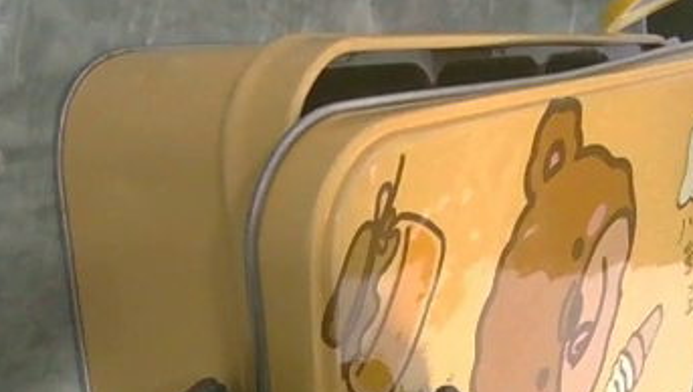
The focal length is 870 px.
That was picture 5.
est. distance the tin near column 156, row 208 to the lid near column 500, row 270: 6 cm
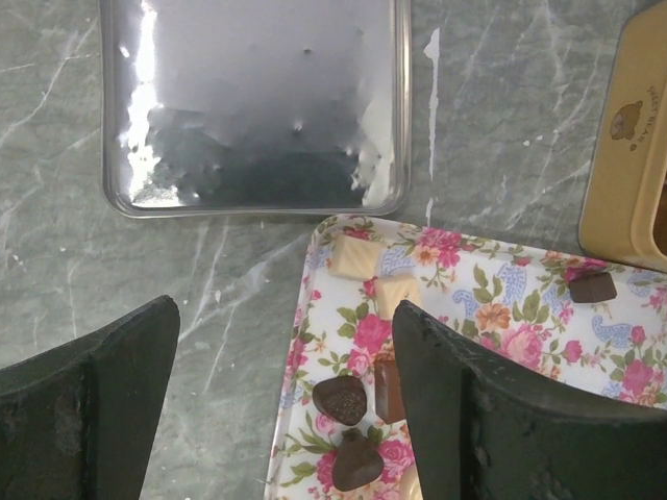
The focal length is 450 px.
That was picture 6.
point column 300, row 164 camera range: 28 cm
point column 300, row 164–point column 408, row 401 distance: 19 cm
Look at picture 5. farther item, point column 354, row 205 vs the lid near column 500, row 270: the lid near column 500, row 270
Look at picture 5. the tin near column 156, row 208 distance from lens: 15 cm
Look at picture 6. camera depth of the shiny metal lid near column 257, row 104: 28 cm
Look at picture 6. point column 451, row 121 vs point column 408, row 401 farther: point column 451, row 121
